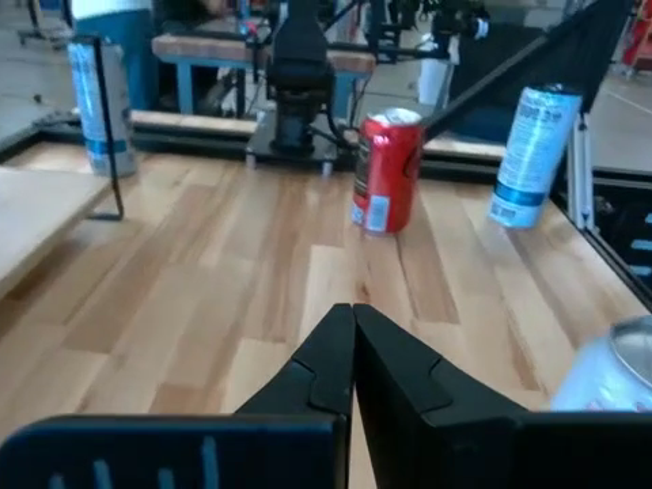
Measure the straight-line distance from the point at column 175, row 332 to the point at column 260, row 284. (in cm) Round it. Looks like 9 centimetres.
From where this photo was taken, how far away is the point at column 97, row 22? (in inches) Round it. 69 inches from the camera.
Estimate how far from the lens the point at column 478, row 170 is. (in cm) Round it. About 63 centimetres from the camera.
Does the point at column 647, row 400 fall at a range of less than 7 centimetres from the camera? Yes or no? no
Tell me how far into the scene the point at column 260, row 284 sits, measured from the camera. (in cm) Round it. Maybe 39 centimetres.
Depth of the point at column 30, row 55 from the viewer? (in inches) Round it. Close to 174 inches.
